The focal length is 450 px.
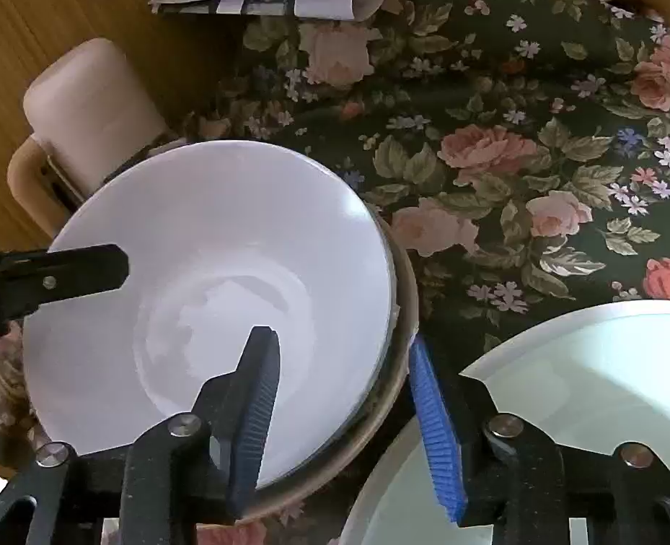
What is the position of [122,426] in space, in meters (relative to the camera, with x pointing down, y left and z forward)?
(0.061, 0.082, 0.152)

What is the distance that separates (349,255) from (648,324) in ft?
0.373

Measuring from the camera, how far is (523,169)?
0.779 ft

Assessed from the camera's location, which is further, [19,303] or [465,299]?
[465,299]

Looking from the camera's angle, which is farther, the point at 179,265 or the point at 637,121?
the point at 637,121

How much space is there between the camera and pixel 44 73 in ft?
0.781

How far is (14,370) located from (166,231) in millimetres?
176

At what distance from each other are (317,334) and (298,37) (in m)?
0.218

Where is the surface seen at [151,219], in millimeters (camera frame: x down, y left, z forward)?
(-22, 81, 184)

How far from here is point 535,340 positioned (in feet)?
0.474

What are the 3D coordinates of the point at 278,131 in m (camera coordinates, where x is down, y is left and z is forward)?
(-0.110, 0.045, 0.337)

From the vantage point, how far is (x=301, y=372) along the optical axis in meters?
0.159

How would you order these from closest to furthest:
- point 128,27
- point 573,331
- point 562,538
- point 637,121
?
point 562,538, point 573,331, point 637,121, point 128,27

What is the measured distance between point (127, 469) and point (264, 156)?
0.432 ft

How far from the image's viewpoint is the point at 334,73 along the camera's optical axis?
289mm

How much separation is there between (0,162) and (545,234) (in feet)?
1.186

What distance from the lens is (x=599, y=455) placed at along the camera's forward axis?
7.0 centimetres

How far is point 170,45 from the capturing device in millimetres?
324

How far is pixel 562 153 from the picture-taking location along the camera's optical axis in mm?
234

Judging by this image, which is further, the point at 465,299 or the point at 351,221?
the point at 465,299

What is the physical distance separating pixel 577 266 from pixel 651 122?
0.130m

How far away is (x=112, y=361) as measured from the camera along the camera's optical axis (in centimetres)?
16.7

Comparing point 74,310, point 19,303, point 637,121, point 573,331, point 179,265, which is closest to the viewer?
point 19,303
